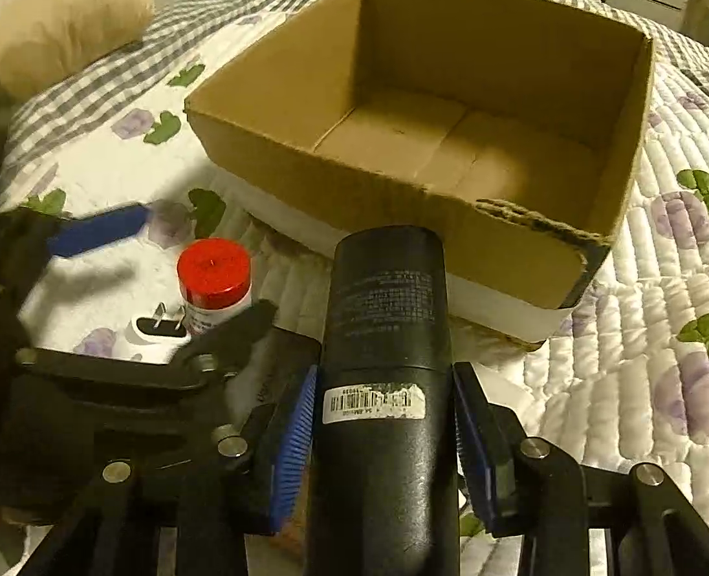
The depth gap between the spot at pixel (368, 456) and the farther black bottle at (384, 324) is 2.2 centimeters.
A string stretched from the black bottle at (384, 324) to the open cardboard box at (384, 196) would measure 5.6 centimeters.
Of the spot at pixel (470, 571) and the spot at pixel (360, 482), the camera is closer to the spot at pixel (360, 482).
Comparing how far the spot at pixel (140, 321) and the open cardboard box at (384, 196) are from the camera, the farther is the spot at pixel (140, 321).
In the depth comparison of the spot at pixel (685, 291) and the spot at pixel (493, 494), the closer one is the spot at pixel (493, 494).
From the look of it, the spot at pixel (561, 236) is 11.4 centimeters from the camera.
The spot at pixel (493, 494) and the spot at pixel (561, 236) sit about 8.4 centimeters from each other.
